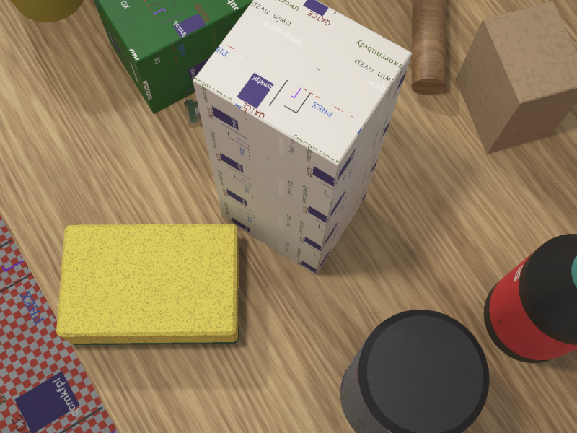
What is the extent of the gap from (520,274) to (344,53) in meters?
0.179

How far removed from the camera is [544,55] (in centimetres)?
48.6

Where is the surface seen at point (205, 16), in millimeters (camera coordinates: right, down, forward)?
(-54, -129, 498)

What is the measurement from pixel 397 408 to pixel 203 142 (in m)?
0.255

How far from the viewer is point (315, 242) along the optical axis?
0.455 metres

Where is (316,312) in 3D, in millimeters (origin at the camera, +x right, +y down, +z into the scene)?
(19, 64, 516)

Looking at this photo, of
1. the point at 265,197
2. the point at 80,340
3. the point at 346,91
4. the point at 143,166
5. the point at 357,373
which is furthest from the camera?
the point at 143,166

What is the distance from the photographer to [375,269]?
1.724ft

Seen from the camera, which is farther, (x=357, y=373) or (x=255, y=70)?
(x=357, y=373)

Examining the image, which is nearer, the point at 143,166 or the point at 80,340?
the point at 80,340

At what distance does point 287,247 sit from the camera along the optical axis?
501mm

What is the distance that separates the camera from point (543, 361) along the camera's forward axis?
1.660ft

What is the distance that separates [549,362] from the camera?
50.8 centimetres

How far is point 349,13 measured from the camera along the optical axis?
58.8cm

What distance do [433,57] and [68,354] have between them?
86.8cm

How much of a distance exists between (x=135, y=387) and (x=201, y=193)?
139mm

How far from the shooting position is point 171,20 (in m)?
0.497
